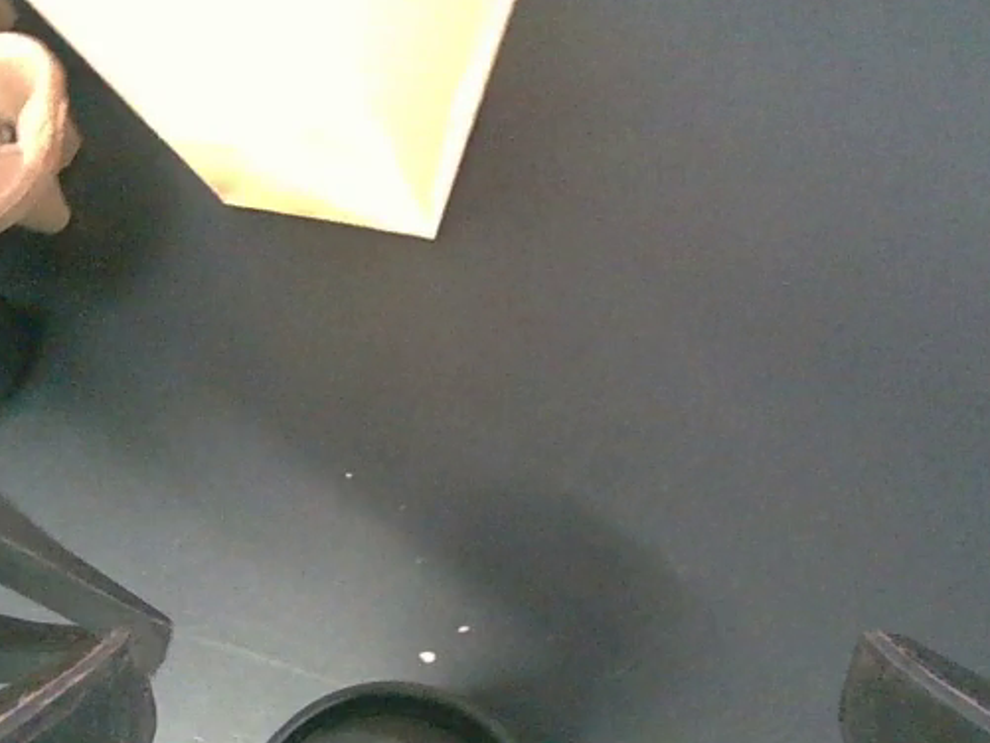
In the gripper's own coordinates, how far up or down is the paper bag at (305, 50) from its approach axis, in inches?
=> 2.6 up
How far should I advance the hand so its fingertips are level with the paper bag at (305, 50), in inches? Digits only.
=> 7.4
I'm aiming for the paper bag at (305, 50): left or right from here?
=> left
